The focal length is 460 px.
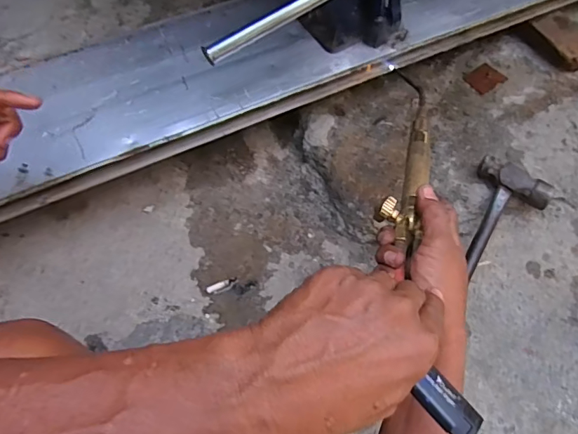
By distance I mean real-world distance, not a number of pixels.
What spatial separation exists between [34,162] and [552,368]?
69.8cm

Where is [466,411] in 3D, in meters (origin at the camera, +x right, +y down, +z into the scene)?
(0.101, 0.110, 0.241)

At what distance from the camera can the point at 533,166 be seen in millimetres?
614

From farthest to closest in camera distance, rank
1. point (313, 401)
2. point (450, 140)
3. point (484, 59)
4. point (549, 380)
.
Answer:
1. point (484, 59)
2. point (450, 140)
3. point (549, 380)
4. point (313, 401)

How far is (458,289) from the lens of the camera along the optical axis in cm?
36.2

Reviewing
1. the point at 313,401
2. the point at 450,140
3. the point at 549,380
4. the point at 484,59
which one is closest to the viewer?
the point at 313,401

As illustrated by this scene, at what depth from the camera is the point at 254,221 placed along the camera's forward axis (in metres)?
0.705

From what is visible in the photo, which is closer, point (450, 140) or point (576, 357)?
point (576, 357)

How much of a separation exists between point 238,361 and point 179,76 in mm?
530

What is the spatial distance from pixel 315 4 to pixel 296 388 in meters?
0.497

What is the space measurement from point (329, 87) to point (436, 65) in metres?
0.218

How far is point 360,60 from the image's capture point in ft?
2.133

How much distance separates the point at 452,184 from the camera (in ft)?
2.064

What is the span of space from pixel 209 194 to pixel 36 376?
20.17 inches

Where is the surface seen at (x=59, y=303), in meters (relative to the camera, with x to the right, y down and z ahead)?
(-0.308, 0.121, 0.697)

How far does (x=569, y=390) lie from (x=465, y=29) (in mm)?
528

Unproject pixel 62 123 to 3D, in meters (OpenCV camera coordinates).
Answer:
(-0.281, -0.119, 0.651)

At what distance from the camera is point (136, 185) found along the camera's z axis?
773 millimetres

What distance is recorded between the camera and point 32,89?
0.679 m

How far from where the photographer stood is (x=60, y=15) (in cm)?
99.4

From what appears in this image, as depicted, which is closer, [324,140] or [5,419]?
[5,419]

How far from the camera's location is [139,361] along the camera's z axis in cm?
24.1

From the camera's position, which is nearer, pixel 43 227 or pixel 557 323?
pixel 557 323
